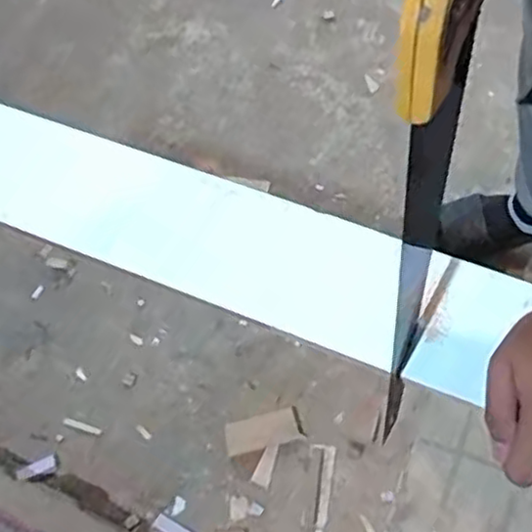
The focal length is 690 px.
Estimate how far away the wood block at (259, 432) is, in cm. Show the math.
Endpoints: (225, 442), (300, 421)
Real size: about 13.1 cm
Size in pixels = sqrt((300 - 225)^2 + (442 - 421)^2) = 78 px
Depth = focal length * real size / size in pixels = 690 * 13.1 / 78 = 115.9 cm
